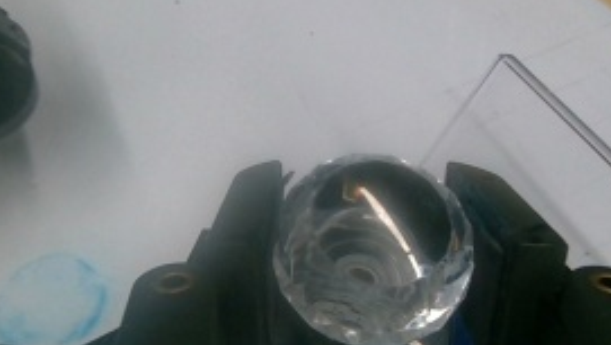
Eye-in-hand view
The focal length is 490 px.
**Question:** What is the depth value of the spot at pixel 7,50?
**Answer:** 22.2 cm

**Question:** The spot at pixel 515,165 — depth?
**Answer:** 26.6 cm

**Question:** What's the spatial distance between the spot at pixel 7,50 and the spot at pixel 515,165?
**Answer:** 25.5 cm

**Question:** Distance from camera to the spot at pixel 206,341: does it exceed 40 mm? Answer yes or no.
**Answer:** yes

